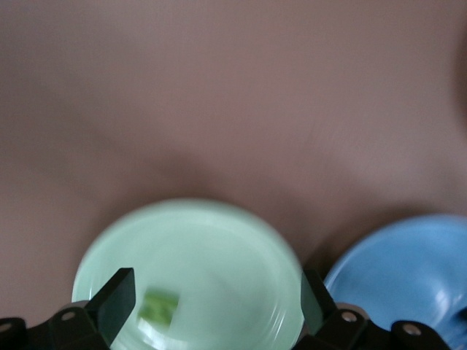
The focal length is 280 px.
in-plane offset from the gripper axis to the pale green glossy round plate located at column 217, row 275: left 0.6 centimeters, down 3.4 centimeters
